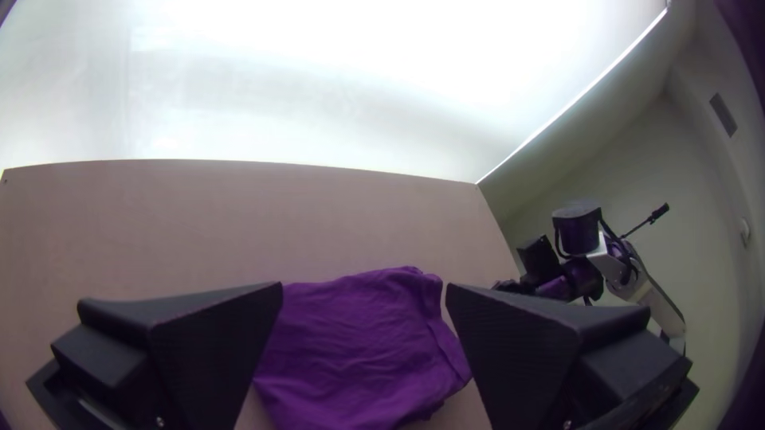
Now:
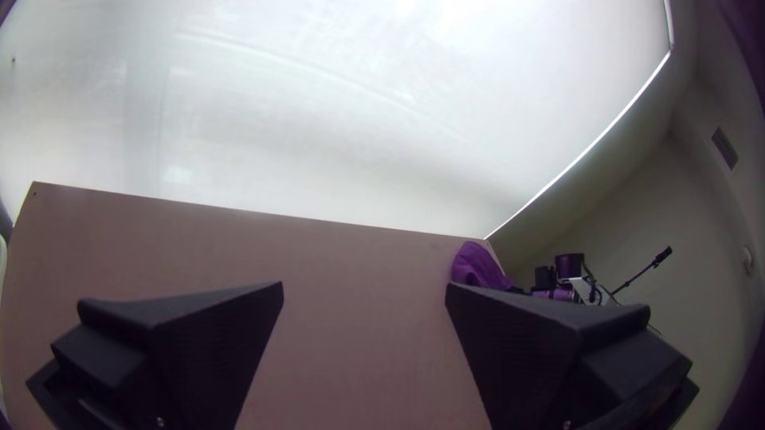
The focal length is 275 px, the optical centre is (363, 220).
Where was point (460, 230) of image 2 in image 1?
[451, 173]
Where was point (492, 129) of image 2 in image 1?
[478, 65]
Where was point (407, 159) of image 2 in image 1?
[387, 97]
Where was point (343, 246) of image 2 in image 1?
[320, 189]
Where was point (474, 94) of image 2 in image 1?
[456, 27]
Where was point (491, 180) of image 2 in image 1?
[479, 120]
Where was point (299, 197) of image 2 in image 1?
[274, 143]
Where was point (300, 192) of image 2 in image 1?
[274, 138]
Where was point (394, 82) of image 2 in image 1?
[365, 14]
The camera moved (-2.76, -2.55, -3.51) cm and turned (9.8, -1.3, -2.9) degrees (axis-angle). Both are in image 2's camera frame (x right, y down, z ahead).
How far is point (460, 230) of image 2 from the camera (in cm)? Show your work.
Same point in image 1: (451, 173)
Lens distortion: small
Corrected for the turn = (451, 173) rotated by (-9.8, 1.3, 2.9) degrees = (458, 225)
Shift in y = 225 - 230 = -5 px, too small to triangulate
Depth ≈ 101.7 cm
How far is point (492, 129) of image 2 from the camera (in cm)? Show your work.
Same point in image 1: (478, 65)
Lens distortion: too large to triangulate
Depth ≈ 61.9 cm
